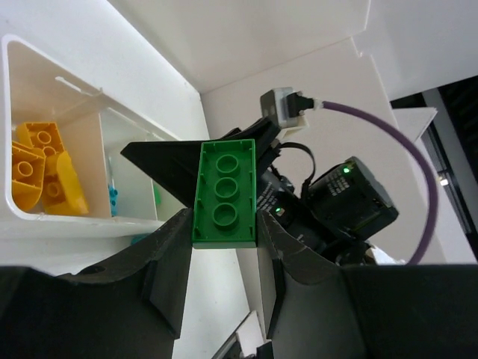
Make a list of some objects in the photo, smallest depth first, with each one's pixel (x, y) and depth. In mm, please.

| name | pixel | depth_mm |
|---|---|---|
| yellow toy block | [28, 164] | 251 |
| yellow toy block | [62, 194] | 283 |
| yellow toy block | [44, 136] | 297 |
| white plastic bin | [94, 127] | 319 |
| blue toy block | [113, 193] | 365 |

